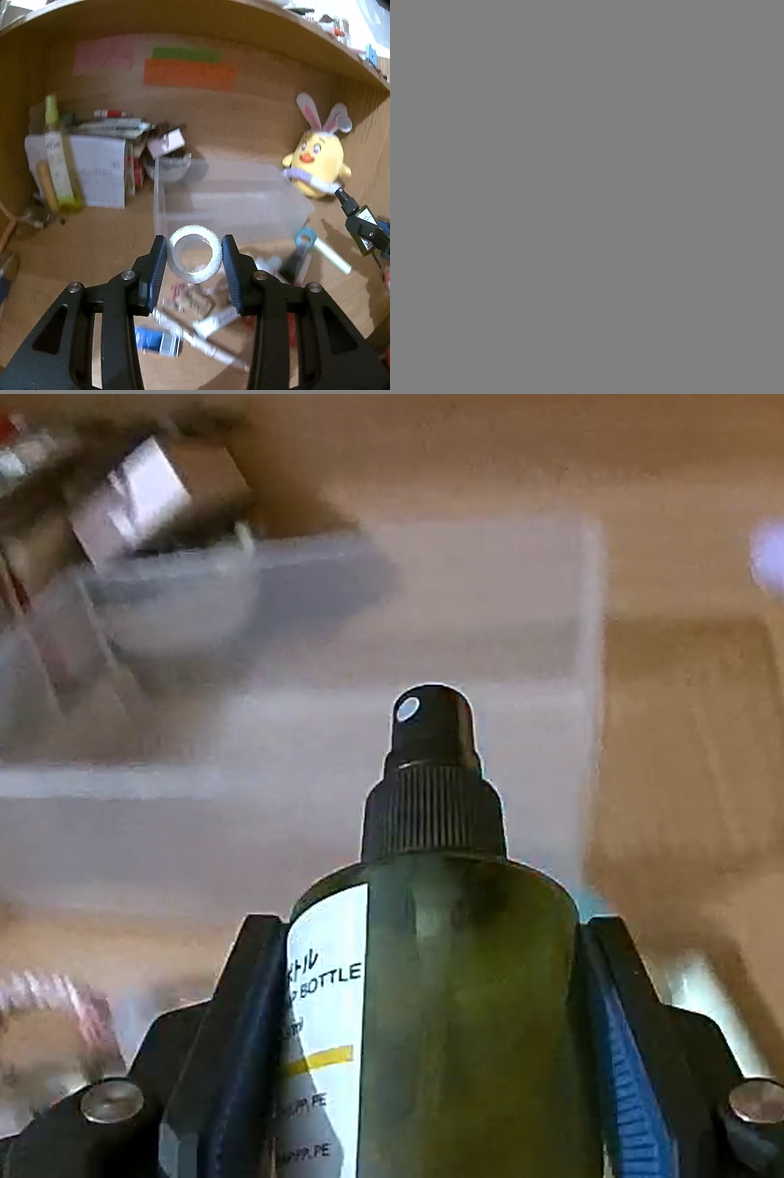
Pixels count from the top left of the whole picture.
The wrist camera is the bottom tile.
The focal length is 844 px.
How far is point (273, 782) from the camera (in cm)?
22.7
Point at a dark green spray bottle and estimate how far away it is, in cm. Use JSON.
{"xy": [444, 1059], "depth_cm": 8.6}
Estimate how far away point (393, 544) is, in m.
0.346
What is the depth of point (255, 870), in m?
0.256
